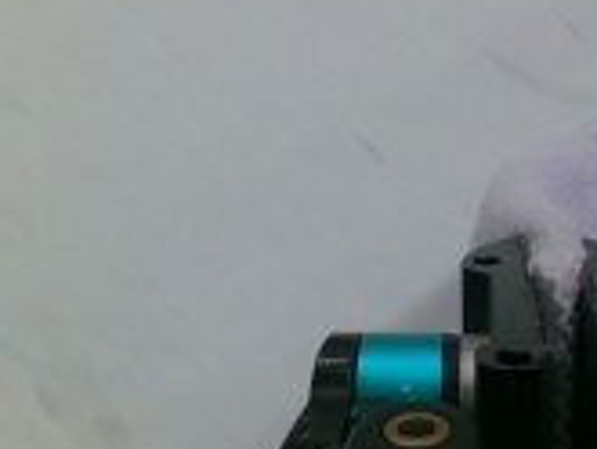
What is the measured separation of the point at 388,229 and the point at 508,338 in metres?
0.096

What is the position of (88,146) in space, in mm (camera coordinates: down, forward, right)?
(-19, 207, -49)

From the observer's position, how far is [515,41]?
0.666 ft

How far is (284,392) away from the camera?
0.522ft

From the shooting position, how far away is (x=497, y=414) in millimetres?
77

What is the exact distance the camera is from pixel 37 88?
22.2cm

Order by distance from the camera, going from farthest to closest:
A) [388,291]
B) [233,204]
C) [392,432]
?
[233,204]
[388,291]
[392,432]

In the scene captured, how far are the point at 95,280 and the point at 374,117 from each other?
0.074 metres

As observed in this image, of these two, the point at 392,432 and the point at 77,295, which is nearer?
the point at 392,432

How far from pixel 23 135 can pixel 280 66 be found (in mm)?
65

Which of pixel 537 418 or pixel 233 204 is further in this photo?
pixel 233 204

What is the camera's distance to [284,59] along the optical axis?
213 millimetres

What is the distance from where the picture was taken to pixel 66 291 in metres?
0.183

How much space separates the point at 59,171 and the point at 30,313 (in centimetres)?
3.9

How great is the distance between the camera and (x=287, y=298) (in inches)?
6.75

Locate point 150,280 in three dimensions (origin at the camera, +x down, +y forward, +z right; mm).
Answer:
(12, 181, -31)

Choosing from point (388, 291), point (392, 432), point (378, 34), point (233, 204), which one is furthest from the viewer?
point (378, 34)

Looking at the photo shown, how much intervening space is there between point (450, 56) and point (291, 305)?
8.1 cm

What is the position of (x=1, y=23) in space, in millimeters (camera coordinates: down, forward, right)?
(-55, 240, -79)

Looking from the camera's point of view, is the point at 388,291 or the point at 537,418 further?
the point at 388,291

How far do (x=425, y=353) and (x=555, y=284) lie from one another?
26 mm

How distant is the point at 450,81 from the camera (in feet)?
0.651

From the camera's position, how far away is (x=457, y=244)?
0.170 meters
